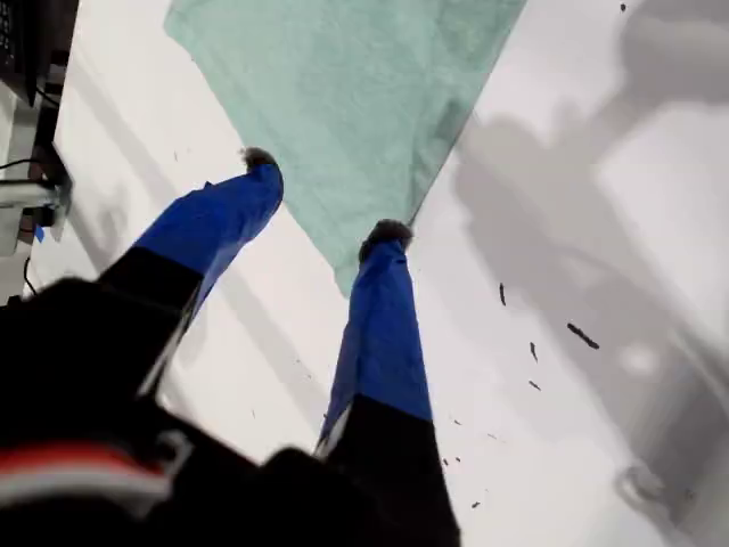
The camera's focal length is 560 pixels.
### From the camera, how far is the mint t-shirt at <354, 92>? Roughly is fine.
13 in

### How far away from the viewer does the white table at <592, 228> sit? Roughly is fine.
10 in

### The spot at pixel <533, 302> or the spot at pixel <686, 251>, which one's closer?
the spot at pixel <686, 251>

### Tell me the distance from the viewpoint to the spot at pixel <33, 243>. Roughly is fine.
27 in

